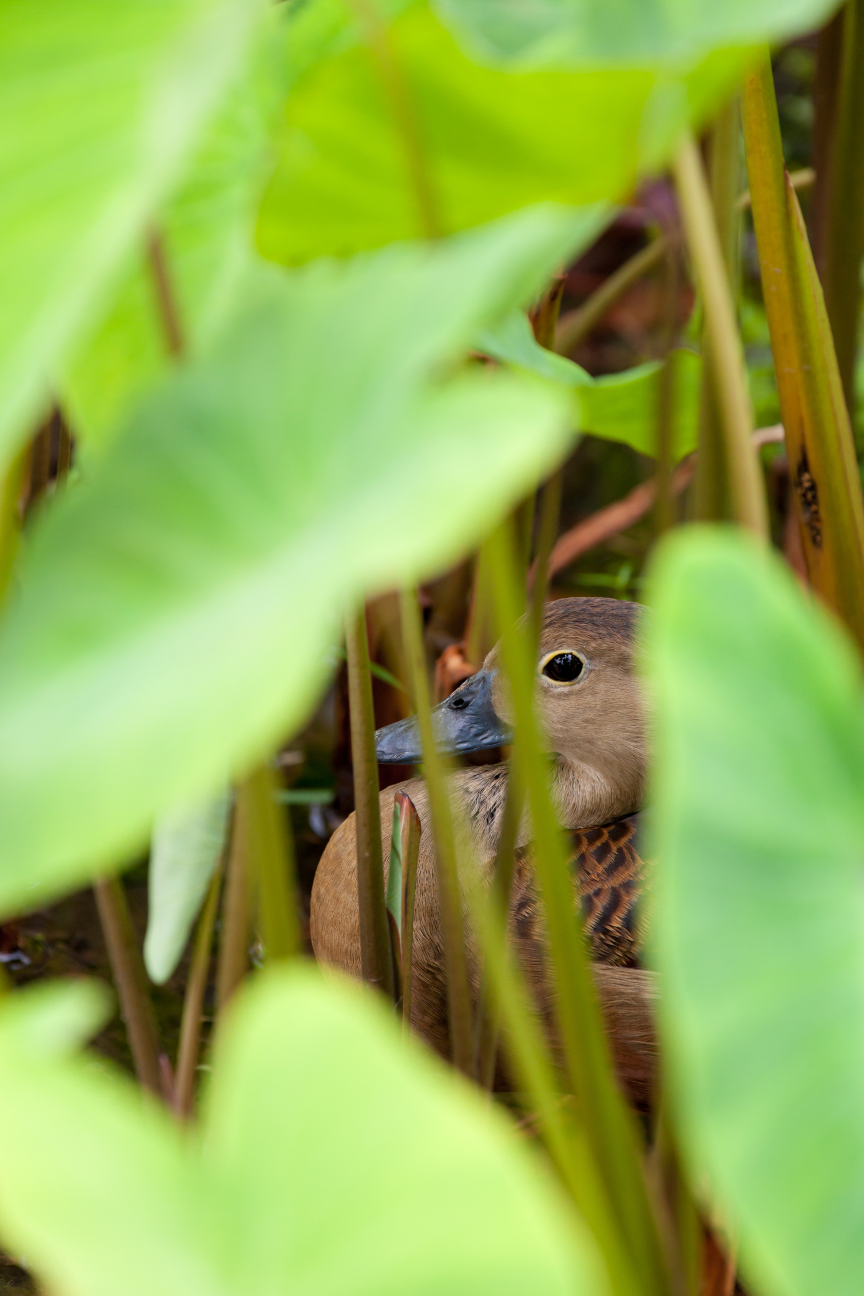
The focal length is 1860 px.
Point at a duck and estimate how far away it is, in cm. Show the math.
Pixel: (582, 807)
Endpoints: (496, 1087), (582, 598)
Apparent size = √((582 − 496)² + (1087 − 598)²) = 497 px
True size ≈ 16.0 cm
Distance from the camera = focal length × true size / apparent size = 1860 × 16.0 / 497 = 59.9 cm
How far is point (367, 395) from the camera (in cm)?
30.5
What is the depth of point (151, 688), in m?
0.295
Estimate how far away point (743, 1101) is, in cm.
29.8
